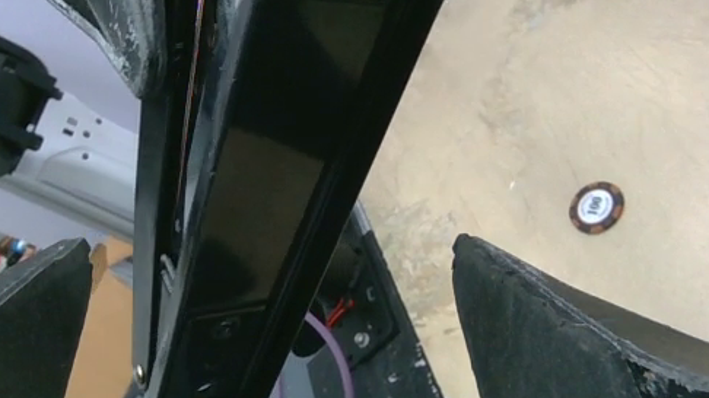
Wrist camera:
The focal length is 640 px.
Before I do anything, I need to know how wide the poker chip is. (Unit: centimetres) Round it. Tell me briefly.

The width of the poker chip is 4 cm.

